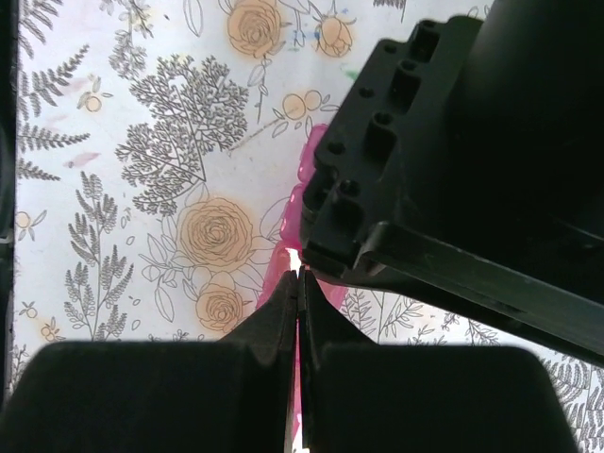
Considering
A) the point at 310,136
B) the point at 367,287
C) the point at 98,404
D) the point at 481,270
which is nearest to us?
the point at 98,404

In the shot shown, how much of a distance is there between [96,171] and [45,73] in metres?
0.053

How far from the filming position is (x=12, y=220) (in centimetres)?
19.8

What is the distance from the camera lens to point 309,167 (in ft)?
0.612

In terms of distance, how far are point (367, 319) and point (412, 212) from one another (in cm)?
15.2

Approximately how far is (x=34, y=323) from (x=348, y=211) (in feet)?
0.709

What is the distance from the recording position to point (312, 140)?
184 mm

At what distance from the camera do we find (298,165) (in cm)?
19.1

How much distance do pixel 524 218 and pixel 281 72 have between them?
152 millimetres

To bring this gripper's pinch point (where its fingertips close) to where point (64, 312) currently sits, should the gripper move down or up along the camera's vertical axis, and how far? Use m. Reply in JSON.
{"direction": "down", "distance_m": 0.026}

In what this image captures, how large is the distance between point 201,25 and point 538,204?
178mm

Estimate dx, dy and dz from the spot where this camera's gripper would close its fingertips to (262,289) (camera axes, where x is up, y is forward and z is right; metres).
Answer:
(-0.012, 0.048, -0.020)

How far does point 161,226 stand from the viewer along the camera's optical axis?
19.6 cm

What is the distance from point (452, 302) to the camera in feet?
0.364

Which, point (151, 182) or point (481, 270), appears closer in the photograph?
point (481, 270)

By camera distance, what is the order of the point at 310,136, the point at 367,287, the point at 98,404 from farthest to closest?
the point at 310,136
the point at 367,287
the point at 98,404

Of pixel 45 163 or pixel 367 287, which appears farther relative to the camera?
pixel 45 163

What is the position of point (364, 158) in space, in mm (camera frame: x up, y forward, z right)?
(15, 77, 13)

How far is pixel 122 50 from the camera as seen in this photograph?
18.2 cm

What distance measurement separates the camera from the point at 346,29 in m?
0.182

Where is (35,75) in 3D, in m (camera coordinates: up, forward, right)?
(0.078, 0.184, -0.134)

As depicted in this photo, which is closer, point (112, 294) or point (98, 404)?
point (98, 404)

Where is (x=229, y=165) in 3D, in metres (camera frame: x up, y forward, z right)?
(0.034, 0.192, -0.037)

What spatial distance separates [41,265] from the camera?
0.654 ft

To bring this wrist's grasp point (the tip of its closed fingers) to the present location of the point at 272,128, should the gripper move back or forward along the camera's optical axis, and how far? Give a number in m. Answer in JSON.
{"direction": "forward", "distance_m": 0.040}

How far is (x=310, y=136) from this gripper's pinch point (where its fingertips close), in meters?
0.076

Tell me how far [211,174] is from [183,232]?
3.5 centimetres
